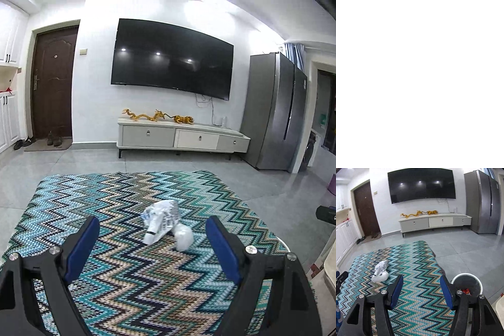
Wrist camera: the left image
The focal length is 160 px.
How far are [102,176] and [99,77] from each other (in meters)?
1.62

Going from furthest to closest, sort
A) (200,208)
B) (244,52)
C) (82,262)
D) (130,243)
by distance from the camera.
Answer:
(244,52), (200,208), (130,243), (82,262)

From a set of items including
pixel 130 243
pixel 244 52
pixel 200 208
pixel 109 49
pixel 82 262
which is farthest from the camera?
pixel 244 52

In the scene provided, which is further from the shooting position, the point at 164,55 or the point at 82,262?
the point at 164,55

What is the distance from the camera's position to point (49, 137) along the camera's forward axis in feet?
6.09

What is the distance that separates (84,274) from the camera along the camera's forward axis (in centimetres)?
18.5

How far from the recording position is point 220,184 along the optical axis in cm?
51.3

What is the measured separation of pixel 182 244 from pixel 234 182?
1543 mm

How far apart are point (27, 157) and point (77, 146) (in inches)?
29.55

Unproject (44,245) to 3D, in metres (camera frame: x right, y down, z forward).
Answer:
(-0.229, 0.144, 0.202)

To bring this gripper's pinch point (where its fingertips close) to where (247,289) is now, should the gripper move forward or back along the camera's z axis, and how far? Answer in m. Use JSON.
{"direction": "back", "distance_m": 0.082}

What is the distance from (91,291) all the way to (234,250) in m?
0.22

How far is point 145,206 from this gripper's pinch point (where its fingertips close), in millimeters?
249

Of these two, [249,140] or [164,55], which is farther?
[249,140]

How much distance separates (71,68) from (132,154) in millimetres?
1745

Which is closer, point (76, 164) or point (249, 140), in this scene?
point (76, 164)

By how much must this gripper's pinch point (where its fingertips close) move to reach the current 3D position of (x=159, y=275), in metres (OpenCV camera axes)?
(0.003, 0.132, 0.085)

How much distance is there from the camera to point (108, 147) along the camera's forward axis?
6.334 ft

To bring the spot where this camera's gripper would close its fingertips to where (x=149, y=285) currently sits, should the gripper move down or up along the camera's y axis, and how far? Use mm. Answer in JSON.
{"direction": "down", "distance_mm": 140}

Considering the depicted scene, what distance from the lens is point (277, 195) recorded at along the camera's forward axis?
1487mm

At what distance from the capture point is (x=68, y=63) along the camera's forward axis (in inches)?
66.97

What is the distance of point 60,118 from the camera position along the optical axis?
2.04 metres

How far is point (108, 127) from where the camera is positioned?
1.83 meters

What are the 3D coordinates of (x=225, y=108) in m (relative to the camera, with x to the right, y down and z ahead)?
(0.860, -0.873, 2.125)

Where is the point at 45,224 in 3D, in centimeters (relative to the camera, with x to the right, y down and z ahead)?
(-25.6, 11.8, 24.7)

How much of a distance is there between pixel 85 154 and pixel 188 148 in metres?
1.26

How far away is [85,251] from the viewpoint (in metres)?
0.08
